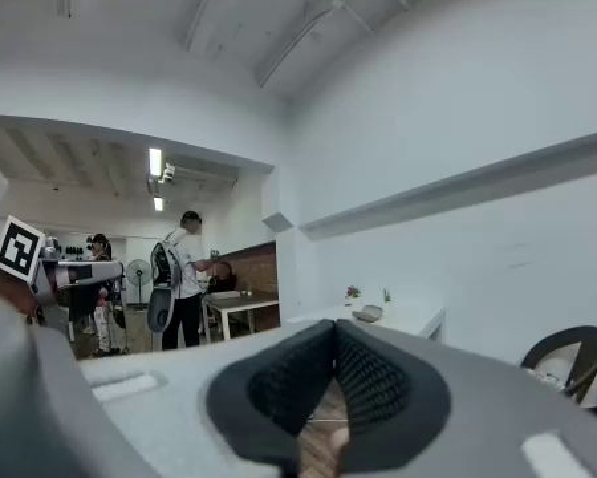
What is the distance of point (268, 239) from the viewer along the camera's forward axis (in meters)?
2.726

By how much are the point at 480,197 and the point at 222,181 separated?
4.765 meters

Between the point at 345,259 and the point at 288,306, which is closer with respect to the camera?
the point at 345,259

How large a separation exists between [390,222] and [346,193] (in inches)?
16.09

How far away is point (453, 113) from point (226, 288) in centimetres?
394.7

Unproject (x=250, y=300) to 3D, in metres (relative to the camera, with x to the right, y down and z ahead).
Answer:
(-0.599, 0.752, 2.440)

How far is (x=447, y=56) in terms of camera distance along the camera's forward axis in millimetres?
751

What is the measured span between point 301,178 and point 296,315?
1.383 m

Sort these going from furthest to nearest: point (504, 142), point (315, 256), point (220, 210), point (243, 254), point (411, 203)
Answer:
point (220, 210), point (243, 254), point (315, 256), point (411, 203), point (504, 142)

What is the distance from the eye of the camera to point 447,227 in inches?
39.47

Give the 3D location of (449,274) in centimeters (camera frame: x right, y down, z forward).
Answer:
(89.4, 23.4, 99.4)

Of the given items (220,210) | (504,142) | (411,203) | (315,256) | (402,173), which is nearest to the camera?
(504,142)

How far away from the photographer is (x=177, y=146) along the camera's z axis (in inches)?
65.27

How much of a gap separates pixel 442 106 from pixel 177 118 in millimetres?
2150

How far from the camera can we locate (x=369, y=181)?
1.310 metres

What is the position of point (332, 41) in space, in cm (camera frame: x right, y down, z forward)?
(25.1, -195.9, 143.9)

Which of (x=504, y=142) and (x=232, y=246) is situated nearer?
(x=504, y=142)

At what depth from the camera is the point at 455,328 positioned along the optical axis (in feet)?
3.075

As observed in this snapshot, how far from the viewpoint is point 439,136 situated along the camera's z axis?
881mm

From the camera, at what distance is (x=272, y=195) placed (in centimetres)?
211.0

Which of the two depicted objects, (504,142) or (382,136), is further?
(382,136)

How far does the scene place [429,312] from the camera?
0.961m

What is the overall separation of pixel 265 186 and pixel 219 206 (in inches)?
130.09
